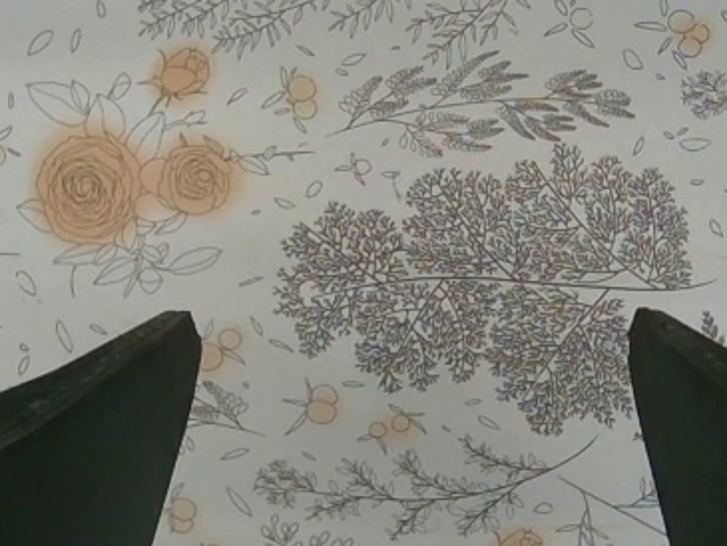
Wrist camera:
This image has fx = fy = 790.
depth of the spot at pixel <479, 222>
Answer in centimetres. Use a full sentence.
Seen from the camera, the spot at pixel <479, 222> lies at a depth of 28.9 cm.
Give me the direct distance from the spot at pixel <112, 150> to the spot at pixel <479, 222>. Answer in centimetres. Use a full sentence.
The estimated distance from the spot at pixel <479, 222> to the spot at pixel <112, 150> is 14.0 cm.
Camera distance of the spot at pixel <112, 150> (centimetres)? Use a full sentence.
The spot at pixel <112, 150> sits 29.9 cm from the camera.
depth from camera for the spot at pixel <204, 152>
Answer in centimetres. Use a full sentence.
Measured from the camera, the spot at pixel <204, 152> is 29.6 cm away.
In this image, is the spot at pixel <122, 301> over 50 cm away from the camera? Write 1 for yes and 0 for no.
0
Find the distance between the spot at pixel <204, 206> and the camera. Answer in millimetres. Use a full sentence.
In camera coordinates, the spot at pixel <204, 206> has a depth of 298 mm.
